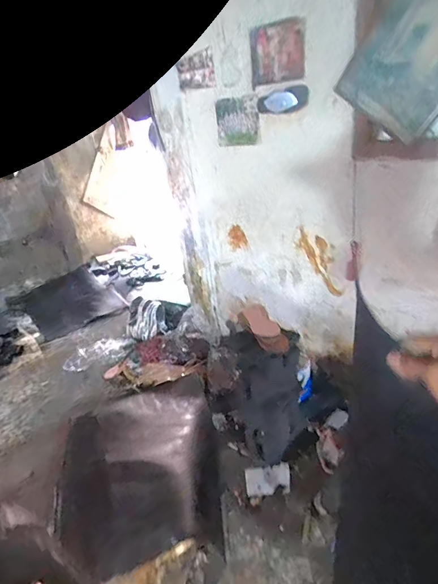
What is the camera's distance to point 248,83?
1590 mm

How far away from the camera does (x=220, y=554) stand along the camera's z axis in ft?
4.26

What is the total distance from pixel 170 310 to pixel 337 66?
1.74m

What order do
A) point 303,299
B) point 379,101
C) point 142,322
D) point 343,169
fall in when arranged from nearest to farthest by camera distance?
point 379,101
point 343,169
point 303,299
point 142,322

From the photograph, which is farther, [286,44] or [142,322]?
[142,322]

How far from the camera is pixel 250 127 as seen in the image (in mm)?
1679

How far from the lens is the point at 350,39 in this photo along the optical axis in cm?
125.0

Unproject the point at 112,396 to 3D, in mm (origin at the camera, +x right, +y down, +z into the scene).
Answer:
(-596, 586, 2096)

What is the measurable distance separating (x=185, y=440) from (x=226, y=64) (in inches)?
64.54

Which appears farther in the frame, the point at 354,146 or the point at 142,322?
the point at 142,322

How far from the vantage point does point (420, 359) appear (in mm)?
407

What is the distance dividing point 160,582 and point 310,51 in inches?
74.43

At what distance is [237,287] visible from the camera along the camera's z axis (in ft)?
6.89

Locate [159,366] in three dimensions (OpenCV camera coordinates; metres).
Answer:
(-0.357, 0.452, 2.252)

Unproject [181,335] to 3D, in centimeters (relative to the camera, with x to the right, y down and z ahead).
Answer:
(-22.5, 26.6, 226.4)

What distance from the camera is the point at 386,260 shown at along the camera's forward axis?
4.487 ft

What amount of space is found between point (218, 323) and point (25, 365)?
1.34m

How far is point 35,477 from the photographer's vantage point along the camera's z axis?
176.2cm

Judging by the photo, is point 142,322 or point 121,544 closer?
point 121,544

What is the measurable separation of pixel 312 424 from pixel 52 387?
1.51 meters

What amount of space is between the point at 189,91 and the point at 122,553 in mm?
1939

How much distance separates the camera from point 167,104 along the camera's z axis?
1.91m

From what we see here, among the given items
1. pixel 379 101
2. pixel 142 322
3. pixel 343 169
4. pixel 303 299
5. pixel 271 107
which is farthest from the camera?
pixel 142 322
